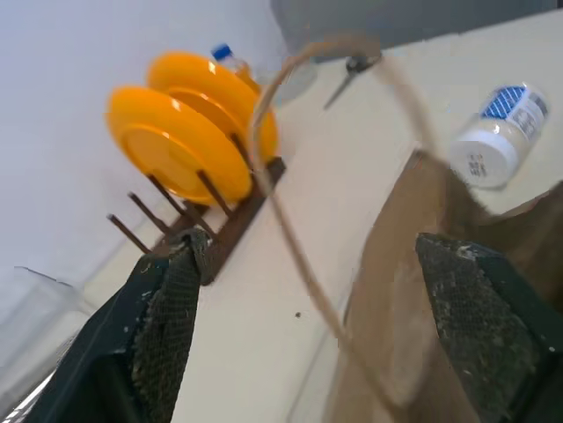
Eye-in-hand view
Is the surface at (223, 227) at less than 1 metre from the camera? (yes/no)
yes
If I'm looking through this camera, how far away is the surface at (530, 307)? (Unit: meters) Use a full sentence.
Along the camera's viewing axis, the surface at (530, 307) is 0.063 metres out.
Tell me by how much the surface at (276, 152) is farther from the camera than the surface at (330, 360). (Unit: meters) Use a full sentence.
From the camera, the surface at (276, 152) is more distant than the surface at (330, 360) by 0.269 metres.
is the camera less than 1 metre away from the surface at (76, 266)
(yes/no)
yes
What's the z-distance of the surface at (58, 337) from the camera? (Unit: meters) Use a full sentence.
In camera coordinates, the surface at (58, 337) has a depth of 0.449 metres.
